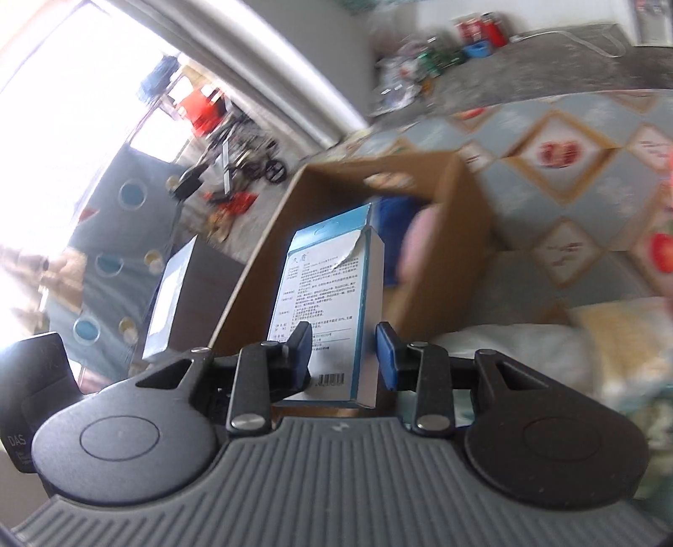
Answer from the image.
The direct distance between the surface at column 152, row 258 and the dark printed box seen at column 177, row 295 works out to 1.25 m.
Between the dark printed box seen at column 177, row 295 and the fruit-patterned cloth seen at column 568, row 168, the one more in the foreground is the fruit-patterned cloth.
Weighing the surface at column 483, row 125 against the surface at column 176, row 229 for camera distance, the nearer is the surface at column 483, row 125.
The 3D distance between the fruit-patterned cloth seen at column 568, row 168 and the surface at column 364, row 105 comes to 1.51 m.
